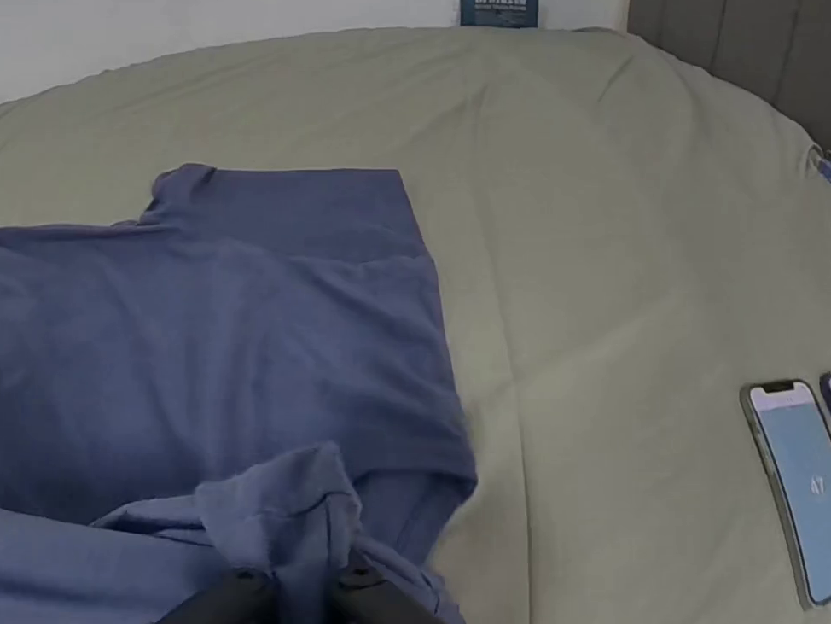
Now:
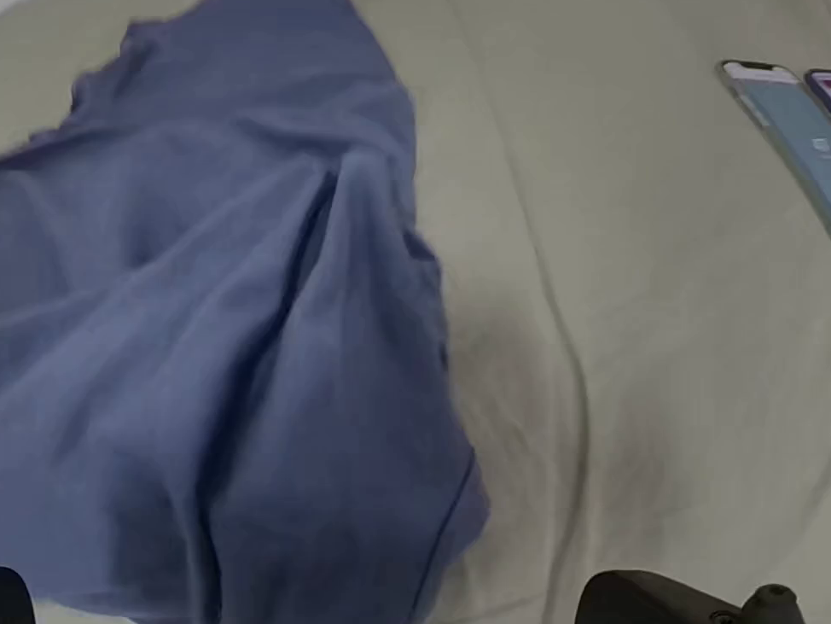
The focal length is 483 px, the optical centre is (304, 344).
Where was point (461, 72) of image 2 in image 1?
[504, 407]
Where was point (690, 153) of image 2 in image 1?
[695, 523]
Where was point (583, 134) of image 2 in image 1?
[604, 507]
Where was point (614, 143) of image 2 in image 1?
[630, 519]
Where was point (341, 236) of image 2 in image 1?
moved
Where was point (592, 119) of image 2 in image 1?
[616, 487]
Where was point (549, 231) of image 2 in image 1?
out of view
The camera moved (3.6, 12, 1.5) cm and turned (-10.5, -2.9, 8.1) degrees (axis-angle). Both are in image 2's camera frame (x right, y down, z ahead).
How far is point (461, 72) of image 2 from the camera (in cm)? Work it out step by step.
In image 1: (504, 407)
Lens distortion: too large to triangulate
Depth ≈ 22.6 cm
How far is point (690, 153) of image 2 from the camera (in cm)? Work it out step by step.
In image 1: (695, 523)
Lens distortion: too large to triangulate
Depth ≈ 17.1 cm
